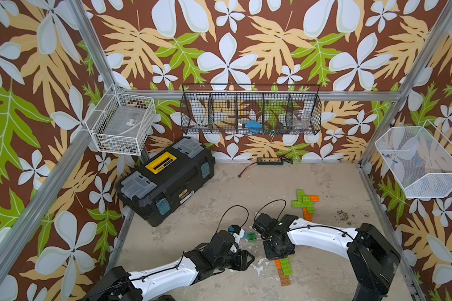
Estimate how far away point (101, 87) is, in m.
0.895
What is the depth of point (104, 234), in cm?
89.9
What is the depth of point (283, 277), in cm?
84.8
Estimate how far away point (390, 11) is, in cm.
74.3
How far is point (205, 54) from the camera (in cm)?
83.8
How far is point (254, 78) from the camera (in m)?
0.912
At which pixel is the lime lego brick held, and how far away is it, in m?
(304, 201), 1.033 m
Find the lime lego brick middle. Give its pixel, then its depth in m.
(298, 204), 1.045 m
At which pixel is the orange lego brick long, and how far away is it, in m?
(306, 216), 1.015 m
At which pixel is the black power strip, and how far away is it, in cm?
(260, 160), 122.8 cm
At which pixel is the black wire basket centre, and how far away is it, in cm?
(226, 109), 99.4 cm
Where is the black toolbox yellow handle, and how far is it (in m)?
(158, 186), 0.901 m
